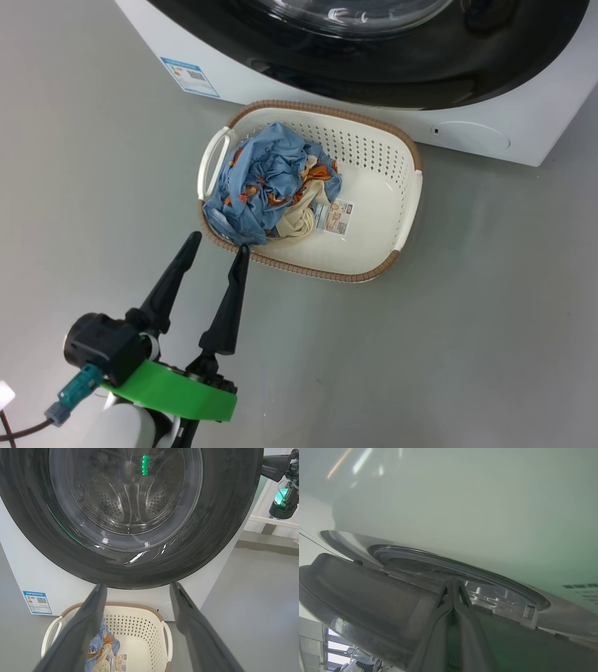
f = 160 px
**Question:** Need the camera-distance difference: the white railing near (x=294, y=528) minus the basket near (x=143, y=621). In cm, please.
**Answer:** The camera's distance to the white railing near (x=294, y=528) is greater than its distance to the basket near (x=143, y=621) by 78.3cm.

**Question:** Need the camera-distance difference: the point at (x=28, y=622) minus the door near (x=222, y=526). In cm, please.
**Answer:** The camera's distance to the point at (x=28, y=622) is greater than its distance to the door near (x=222, y=526) by 16.4cm.

**Question:** Need the camera-distance difference: the point at (x=266, y=655) minus the point at (x=42, y=479). In cm, please.
**Answer:** The camera's distance to the point at (x=266, y=655) is greater than its distance to the point at (x=42, y=479) by 26.7cm.

**Question:** Need the camera-distance difference: the point at (x=185, y=661) minus the point at (x=119, y=486). In cm, please.
**Answer:** The camera's distance to the point at (x=185, y=661) is greater than its distance to the point at (x=119, y=486) by 13.3cm.

**Question:** Need the camera-distance difference: the point at (x=37, y=603) minus the point at (x=158, y=554). In cm, please.
**Answer:** The camera's distance to the point at (x=37, y=603) is greater than its distance to the point at (x=158, y=554) by 8.2cm.

**Question:** Tell me the distance between the point at (x=28, y=622) and the white railing near (x=294, y=528). In cm, please.
**Answer:** The estimated distance from the white railing near (x=294, y=528) to the point at (x=28, y=622) is 176.4cm.

